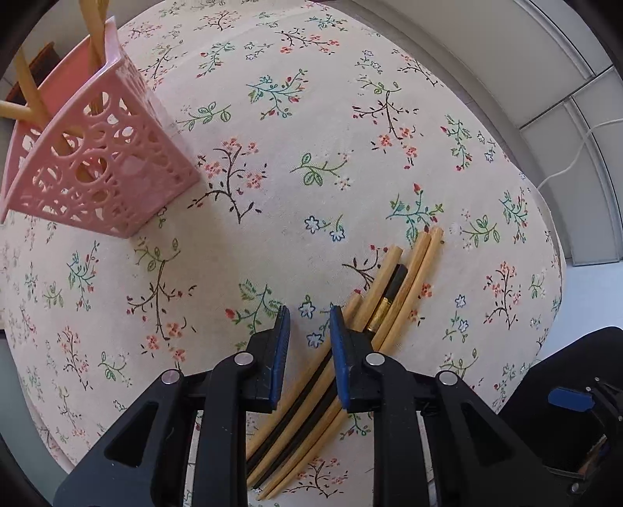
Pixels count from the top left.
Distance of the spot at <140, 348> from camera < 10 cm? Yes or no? no
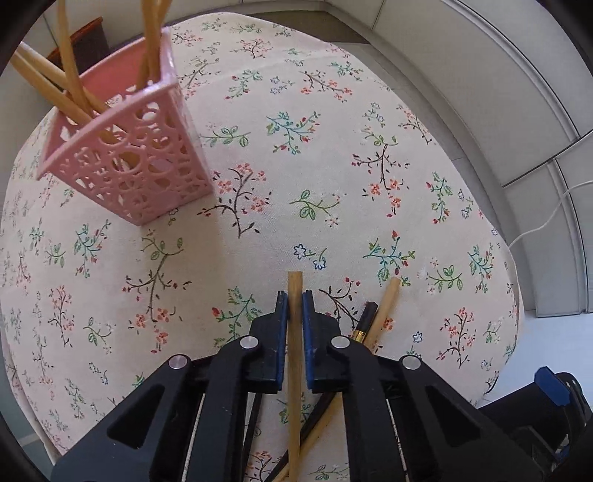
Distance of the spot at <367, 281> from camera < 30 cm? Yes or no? yes
